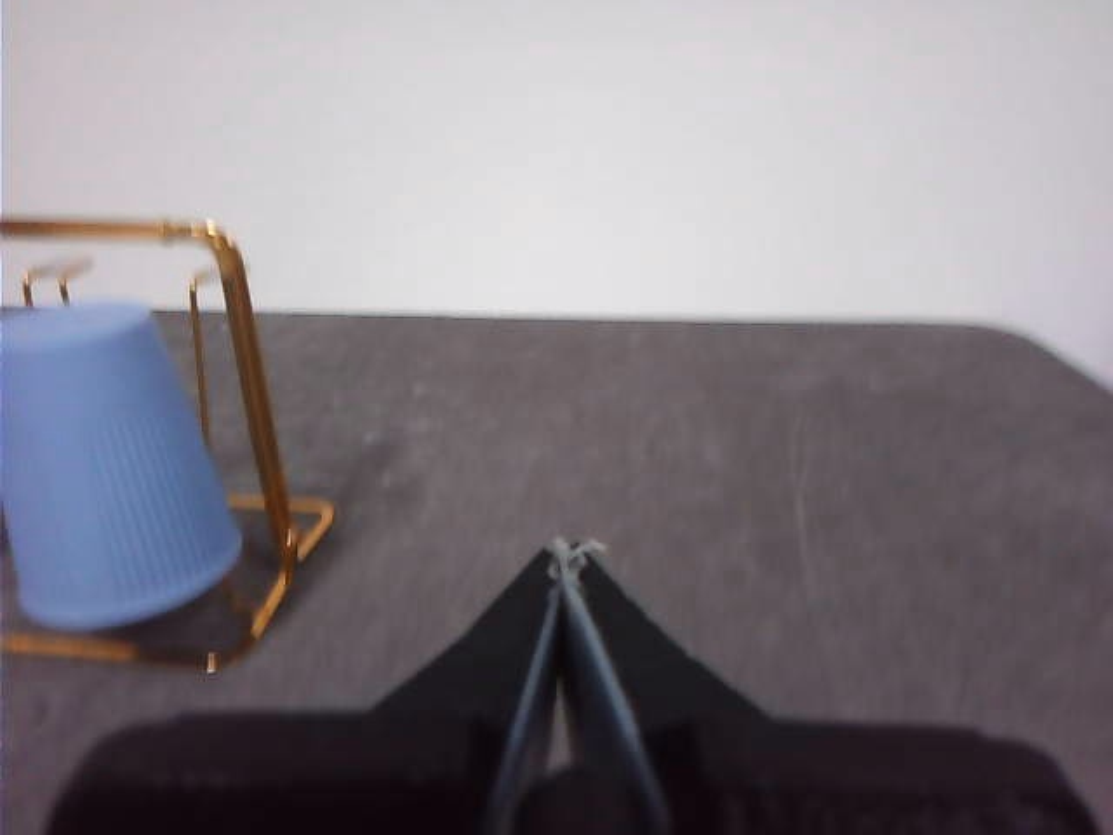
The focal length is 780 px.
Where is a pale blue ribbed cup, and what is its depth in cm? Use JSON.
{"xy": [122, 529], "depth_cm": 28.6}
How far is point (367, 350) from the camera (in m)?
0.677
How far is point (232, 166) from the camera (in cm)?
72.1
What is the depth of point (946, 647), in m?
0.347
